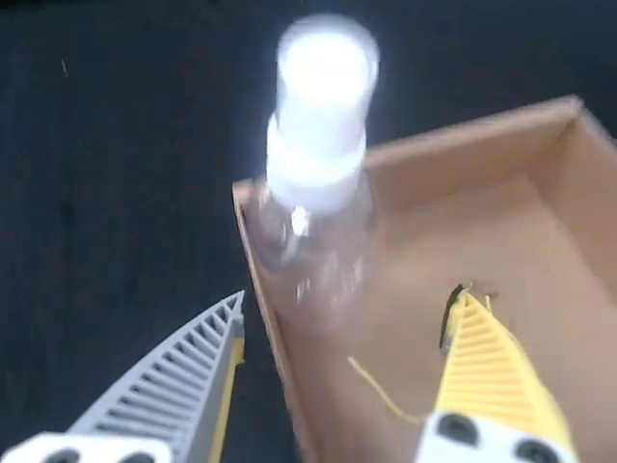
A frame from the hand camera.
How far does the spot at pixel (594, 419) lie from the point of view of this shot? (Unit: m) Answer: The spot at pixel (594, 419) sits about 0.180 m away.
Depth reading at the spot at pixel (254, 419)? (Unit: m) Answer: Somewhere near 0.185 m.
From where this photo was taken, how far away is the spot at pixel (68, 264)? (Unit: m) Answer: Depth: 0.214 m.
What's the range from the camera to the spot at pixel (499, 320)? (Unit: m) Answer: 0.197 m.
